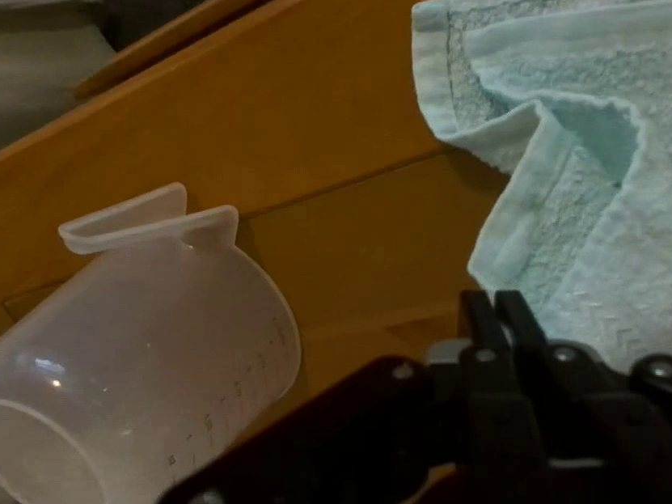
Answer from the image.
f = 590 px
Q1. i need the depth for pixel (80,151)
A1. 35.5 cm

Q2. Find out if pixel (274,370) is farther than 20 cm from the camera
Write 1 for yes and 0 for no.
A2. 1

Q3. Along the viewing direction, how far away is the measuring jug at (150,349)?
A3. 28.5 cm

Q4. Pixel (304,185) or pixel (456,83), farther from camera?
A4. pixel (304,185)

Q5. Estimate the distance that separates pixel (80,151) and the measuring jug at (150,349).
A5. 13.8 cm

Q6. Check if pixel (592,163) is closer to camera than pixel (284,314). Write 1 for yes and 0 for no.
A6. 1

